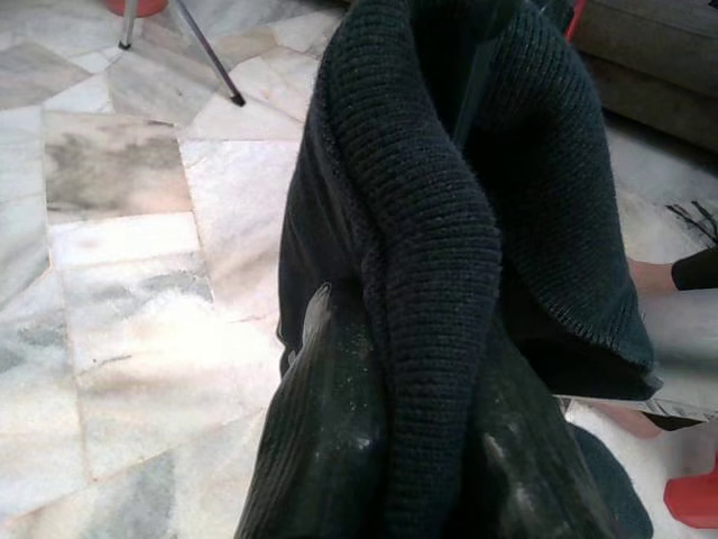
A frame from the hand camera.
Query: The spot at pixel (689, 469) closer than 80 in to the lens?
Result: Yep.
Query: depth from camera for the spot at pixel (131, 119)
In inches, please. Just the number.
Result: 44.6
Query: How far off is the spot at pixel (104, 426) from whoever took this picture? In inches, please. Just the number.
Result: 31.1
